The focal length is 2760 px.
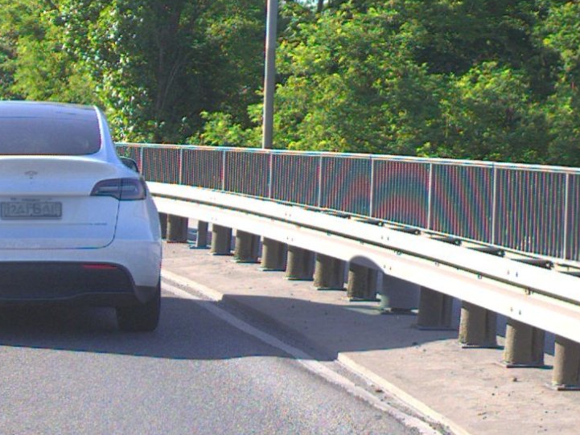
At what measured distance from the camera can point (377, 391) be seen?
15206mm

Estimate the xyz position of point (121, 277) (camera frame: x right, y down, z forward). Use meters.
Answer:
(-1.11, 0.39, 18.18)

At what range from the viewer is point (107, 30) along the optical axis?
47223 mm

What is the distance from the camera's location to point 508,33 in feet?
148

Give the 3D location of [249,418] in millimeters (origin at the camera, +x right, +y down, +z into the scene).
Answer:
(-207, 1022, 14122)

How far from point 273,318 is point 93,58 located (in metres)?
34.8

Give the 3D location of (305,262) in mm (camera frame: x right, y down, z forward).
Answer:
(139, 405, 24819)

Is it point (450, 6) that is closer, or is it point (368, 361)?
point (368, 361)

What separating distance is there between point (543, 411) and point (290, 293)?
28.0ft

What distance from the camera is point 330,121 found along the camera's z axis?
37262 millimetres

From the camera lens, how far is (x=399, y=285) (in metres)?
21.0

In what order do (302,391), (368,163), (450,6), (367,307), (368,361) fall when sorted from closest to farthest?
(302,391) < (368,361) < (367,307) < (368,163) < (450,6)

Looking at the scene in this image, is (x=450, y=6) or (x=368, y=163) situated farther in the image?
(x=450, y=6)

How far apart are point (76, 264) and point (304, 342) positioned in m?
1.67

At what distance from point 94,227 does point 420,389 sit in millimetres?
3765

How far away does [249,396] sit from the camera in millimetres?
15384

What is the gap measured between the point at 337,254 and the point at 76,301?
5.95m

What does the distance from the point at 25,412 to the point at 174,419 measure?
828 mm

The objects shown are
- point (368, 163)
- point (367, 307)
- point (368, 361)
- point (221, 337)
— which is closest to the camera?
point (368, 361)

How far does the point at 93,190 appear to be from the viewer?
1809 cm

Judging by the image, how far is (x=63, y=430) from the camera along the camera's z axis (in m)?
13.5

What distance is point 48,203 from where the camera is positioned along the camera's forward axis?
59.2 ft
